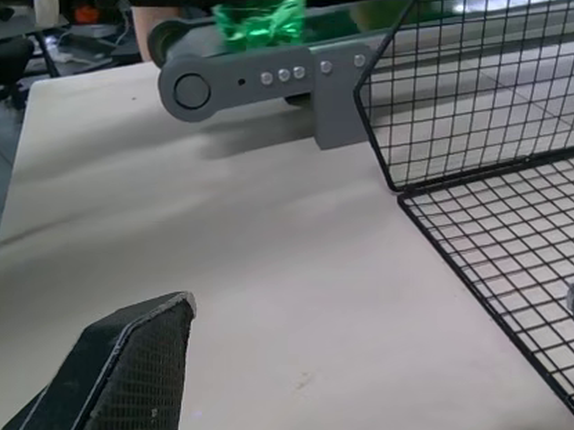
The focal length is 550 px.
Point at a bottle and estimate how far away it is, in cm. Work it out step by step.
Pixel: (269, 20)
Edge pixels: (221, 4), (304, 4)
Size in pixels = 304 - 221 = 83 px
Physical size ~ 5.5 cm
Depth = focal length * physical size / size in pixels = 550 * 5.5 / 83 = 36.4 cm
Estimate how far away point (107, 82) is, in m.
0.549
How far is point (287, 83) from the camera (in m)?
0.351
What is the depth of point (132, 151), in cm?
41.0
